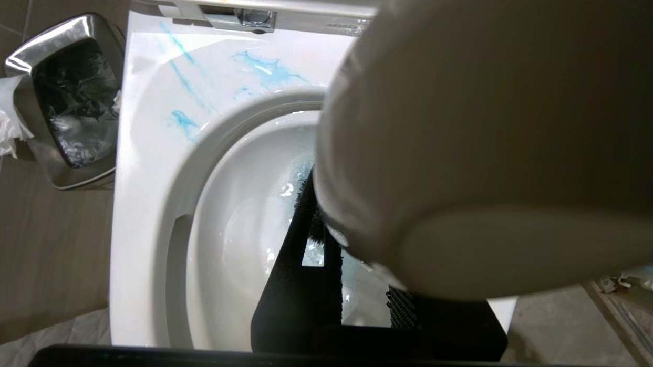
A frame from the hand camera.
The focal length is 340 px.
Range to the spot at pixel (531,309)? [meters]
Estimated at 0.669 m.
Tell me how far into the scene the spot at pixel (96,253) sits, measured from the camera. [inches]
27.8 in or so.
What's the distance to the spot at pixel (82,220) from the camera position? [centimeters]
I'd estimate 66.2 cm.
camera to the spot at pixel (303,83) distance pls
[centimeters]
Around 29.2 cm.
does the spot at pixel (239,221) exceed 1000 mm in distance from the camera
no
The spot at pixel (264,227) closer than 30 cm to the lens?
no
